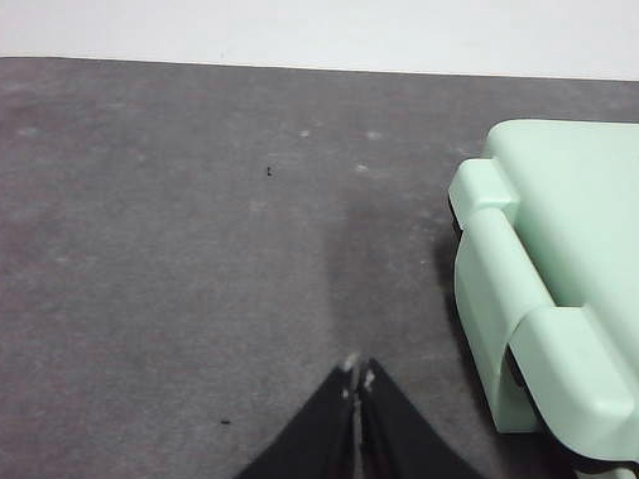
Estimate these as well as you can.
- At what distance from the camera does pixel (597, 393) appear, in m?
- 0.167 metres
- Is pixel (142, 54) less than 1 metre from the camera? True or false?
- true
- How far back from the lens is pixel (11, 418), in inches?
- 9.9 inches
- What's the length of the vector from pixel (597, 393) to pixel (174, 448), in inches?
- 6.5 inches
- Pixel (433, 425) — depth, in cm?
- 25.2 centimetres
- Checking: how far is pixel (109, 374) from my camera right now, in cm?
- 27.3 centimetres
